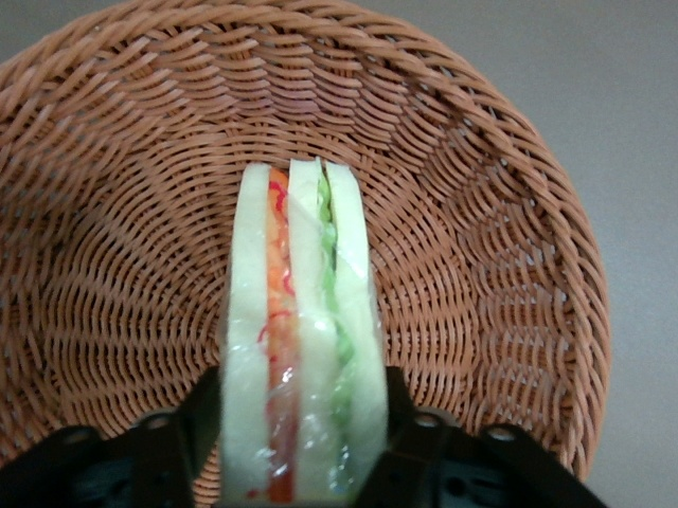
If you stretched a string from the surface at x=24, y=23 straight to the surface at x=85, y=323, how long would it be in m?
0.148 meters

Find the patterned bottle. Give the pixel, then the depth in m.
Not in this picture

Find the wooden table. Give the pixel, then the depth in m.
Not in the image

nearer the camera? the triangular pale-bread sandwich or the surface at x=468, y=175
The triangular pale-bread sandwich

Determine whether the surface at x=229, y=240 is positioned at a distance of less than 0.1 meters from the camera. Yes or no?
No

